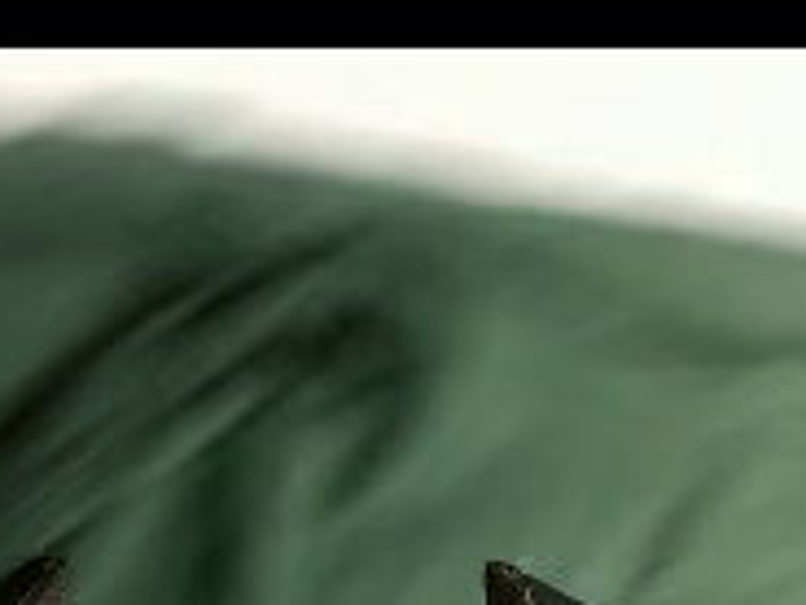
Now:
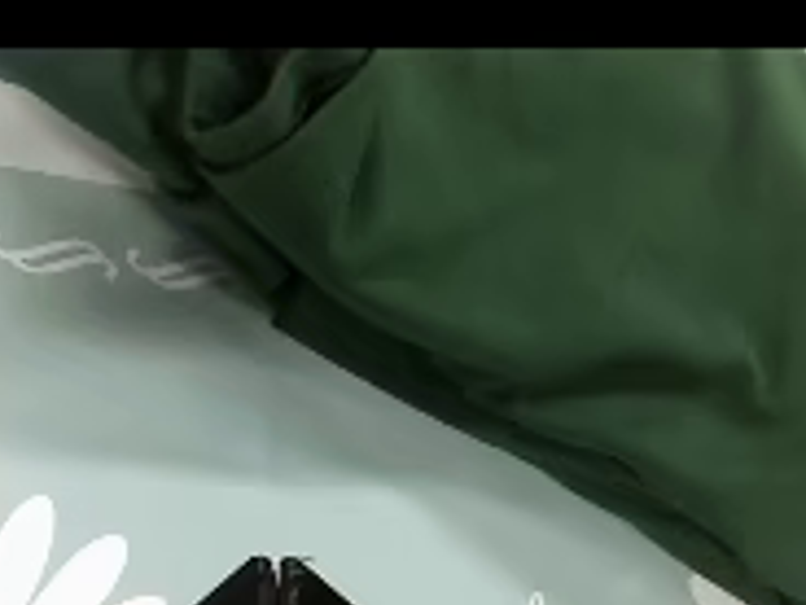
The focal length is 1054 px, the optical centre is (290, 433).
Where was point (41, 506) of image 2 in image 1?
out of view
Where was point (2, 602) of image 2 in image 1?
out of view
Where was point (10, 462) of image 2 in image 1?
out of view
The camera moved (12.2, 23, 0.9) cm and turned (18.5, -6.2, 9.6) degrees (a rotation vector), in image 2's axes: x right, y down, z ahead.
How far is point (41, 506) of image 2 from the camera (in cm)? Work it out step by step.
Same point in image 1: out of view, so can't triangulate
Depth by eye ≈ 25.0 cm
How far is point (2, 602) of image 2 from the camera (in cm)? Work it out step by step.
Same point in image 1: out of view, so can't triangulate
Depth by eye ≈ 24.5 cm
